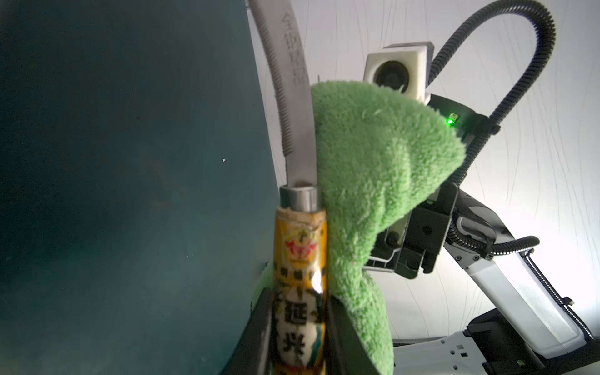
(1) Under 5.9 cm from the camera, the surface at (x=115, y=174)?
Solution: no
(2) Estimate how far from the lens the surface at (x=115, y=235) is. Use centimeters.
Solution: 14.2 cm
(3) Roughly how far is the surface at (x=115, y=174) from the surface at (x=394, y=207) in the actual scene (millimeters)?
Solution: 178 mm
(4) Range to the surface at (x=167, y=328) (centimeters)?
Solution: 17.6 cm
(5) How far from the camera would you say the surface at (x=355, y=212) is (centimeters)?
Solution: 6.8 cm
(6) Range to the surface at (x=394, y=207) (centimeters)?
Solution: 6.9 cm
